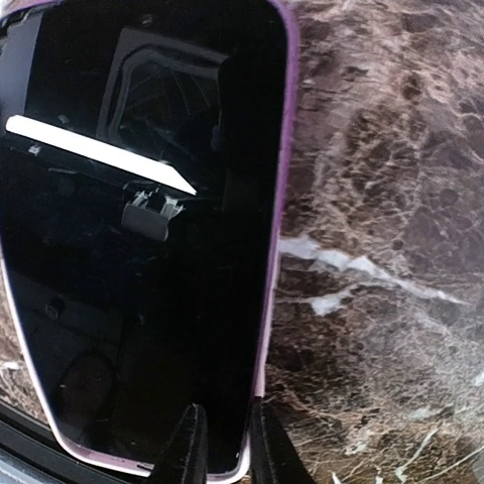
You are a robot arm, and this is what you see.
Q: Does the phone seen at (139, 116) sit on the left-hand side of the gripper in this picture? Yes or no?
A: Yes
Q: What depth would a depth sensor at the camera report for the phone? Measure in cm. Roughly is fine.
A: Around 7 cm
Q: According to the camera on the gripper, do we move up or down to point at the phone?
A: Up
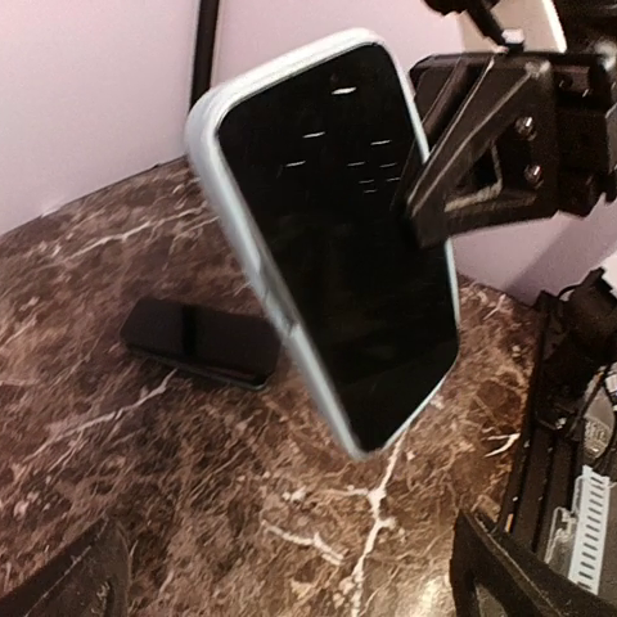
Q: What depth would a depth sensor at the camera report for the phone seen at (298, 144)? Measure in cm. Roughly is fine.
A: Around 11 cm
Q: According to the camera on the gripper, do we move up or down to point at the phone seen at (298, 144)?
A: Up
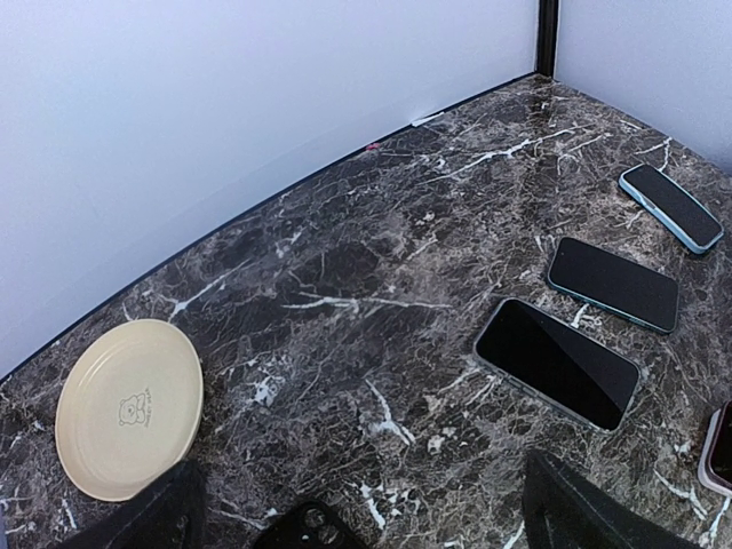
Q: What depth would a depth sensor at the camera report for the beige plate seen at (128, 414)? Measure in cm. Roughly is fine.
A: Around 34 cm
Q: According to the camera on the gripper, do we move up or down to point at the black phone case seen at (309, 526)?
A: Down
